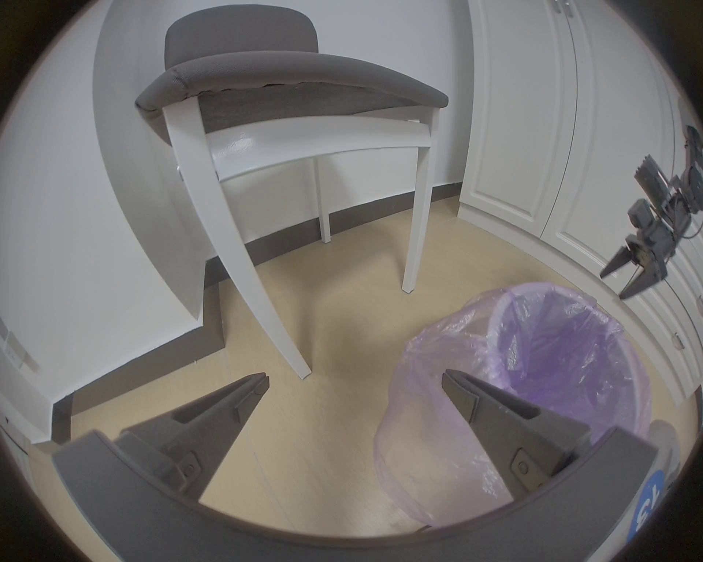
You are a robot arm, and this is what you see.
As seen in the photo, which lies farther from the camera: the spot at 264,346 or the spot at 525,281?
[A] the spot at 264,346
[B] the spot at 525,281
[B]
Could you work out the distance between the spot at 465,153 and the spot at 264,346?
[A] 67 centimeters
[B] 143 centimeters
[B]
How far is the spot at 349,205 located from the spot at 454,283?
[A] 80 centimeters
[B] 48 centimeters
[B]
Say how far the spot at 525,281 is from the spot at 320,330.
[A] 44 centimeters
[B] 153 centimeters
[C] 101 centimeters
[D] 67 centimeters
[D]
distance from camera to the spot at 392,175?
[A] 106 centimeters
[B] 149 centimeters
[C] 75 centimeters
[C]
